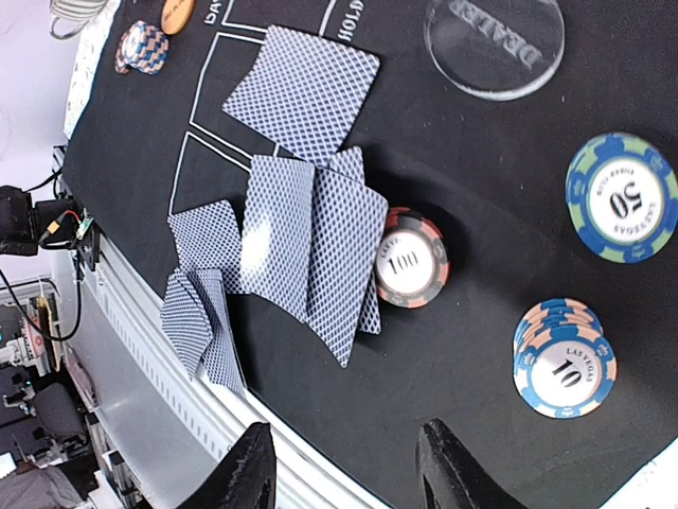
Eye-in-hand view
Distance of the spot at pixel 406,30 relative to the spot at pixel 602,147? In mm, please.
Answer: 102 millimeters.
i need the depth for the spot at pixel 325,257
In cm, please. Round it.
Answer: 18 centimeters.
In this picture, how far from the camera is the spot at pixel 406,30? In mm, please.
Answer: 144 millimeters.
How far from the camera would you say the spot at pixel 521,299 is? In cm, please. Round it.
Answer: 14 centimeters.
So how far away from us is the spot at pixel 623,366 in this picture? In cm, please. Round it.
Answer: 11 centimeters.
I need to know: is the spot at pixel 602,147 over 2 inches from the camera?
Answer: Yes.
